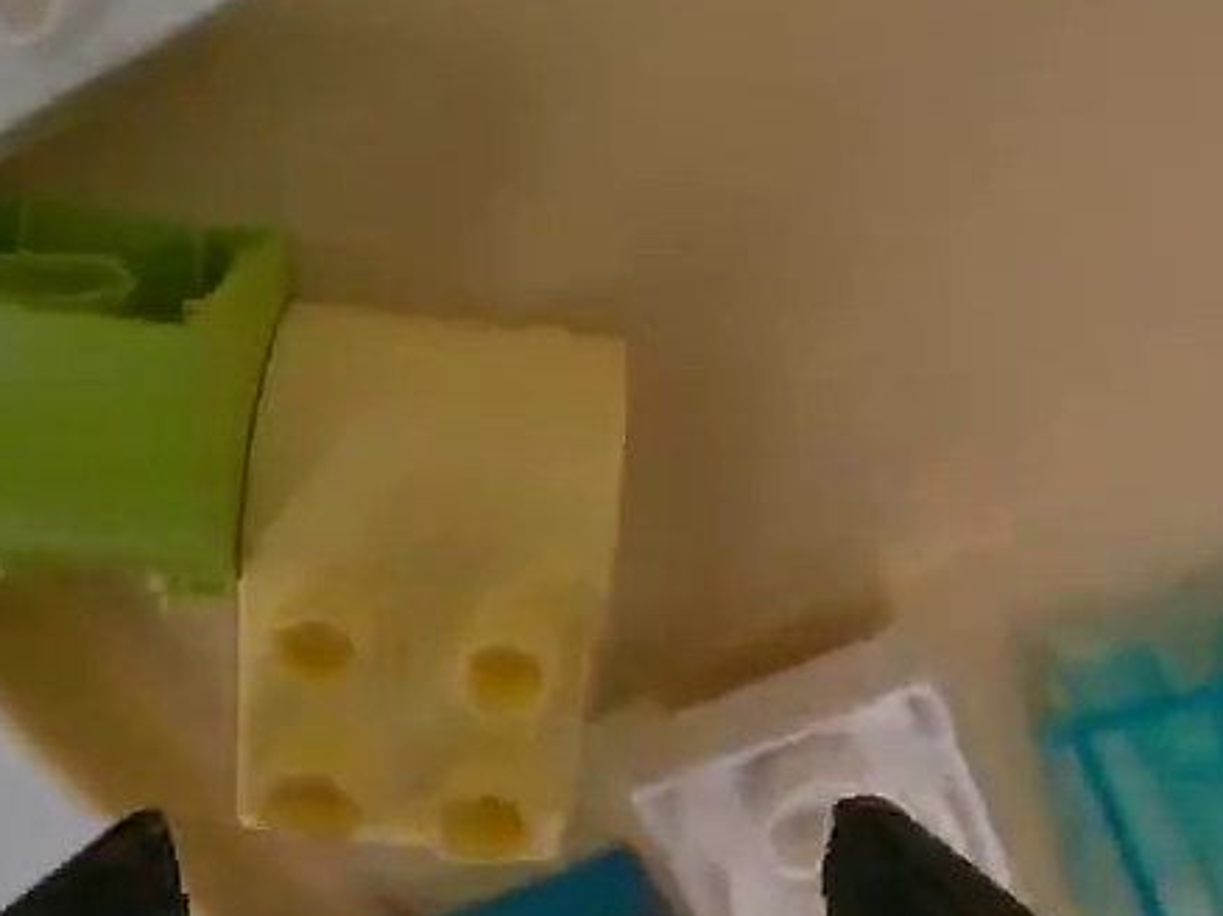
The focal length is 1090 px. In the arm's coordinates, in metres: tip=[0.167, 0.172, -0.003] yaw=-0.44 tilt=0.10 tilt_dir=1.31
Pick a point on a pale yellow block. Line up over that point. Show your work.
Pale yellow block: pixel (431, 587)
Spot straight below the gripper: (511, 795)
Gap right in the image: about -0.007 m
Gap up in the image: about 0.022 m
Image right, in the arm's axes = (cos(yaw), sin(yaw)) = (cos(-0.44), sin(-0.44)) = (0.905, -0.426)
Image up, in the arm's axes = (-sin(yaw), cos(yaw)) = (0.426, 0.905)
Move = gap right * image right + gap up * image up = -0.007 * (0.905, -0.426) + 0.022 * (0.426, 0.905) = (0.003, 0.023) m
Target = tip + move = (0.167, 0.172) + (0.003, 0.023) = (0.170, 0.195) m
Length of the move = sqrt(0.003^2 + 0.023^2) = 0.023 m
Lined up before the move (within 0.02 m)? 0.023 >= 0.02, so no
